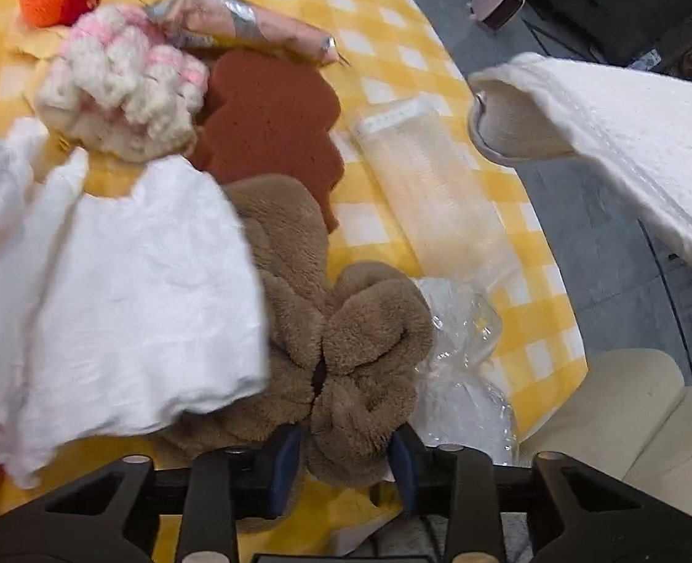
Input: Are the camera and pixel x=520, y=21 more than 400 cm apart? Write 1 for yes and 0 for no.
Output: 0
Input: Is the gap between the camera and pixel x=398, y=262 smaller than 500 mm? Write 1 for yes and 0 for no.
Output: 1
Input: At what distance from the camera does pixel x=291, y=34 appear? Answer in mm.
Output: 214 mm.
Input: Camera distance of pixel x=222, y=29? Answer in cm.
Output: 19.9 cm.
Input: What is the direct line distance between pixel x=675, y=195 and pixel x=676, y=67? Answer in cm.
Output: 472.5 cm.
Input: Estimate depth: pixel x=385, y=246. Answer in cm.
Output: 24.2 cm.
